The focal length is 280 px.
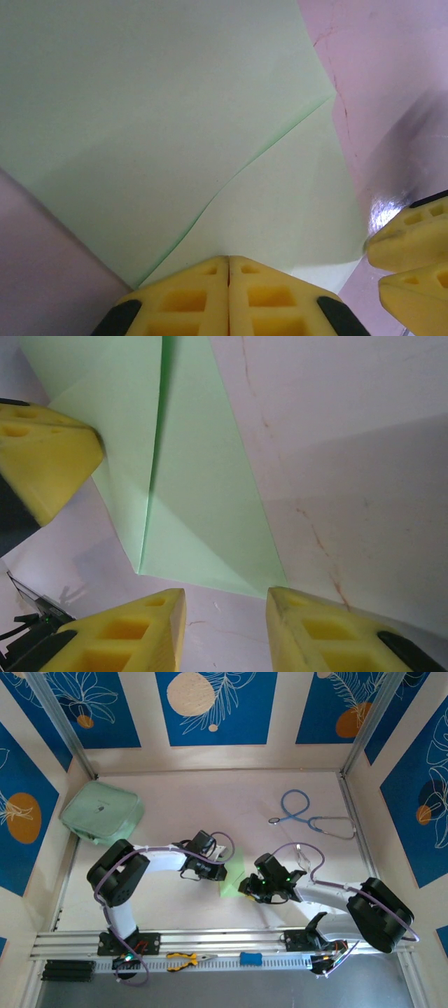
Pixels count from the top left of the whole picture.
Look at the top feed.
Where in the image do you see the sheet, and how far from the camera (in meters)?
(140, 105), 0.070 meters

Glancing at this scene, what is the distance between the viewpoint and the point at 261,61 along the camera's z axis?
90 millimetres

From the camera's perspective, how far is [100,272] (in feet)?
0.231

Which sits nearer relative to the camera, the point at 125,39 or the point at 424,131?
the point at 125,39

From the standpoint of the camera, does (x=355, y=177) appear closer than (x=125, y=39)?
No

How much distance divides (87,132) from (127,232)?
28 mm

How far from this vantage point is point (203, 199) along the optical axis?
85 mm

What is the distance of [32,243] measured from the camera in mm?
61

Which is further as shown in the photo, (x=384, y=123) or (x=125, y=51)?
(x=384, y=123)

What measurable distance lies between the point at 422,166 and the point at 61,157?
0.210m

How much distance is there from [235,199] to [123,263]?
0.039 m

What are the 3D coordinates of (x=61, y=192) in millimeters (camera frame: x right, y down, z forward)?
(-37, 6, 63)

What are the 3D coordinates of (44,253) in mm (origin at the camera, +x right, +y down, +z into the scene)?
(-41, 20, 62)

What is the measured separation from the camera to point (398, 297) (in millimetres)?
113

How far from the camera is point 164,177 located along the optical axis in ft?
0.252

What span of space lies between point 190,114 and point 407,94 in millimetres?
140

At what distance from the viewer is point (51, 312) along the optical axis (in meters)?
0.065

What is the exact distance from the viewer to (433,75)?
0.560 ft
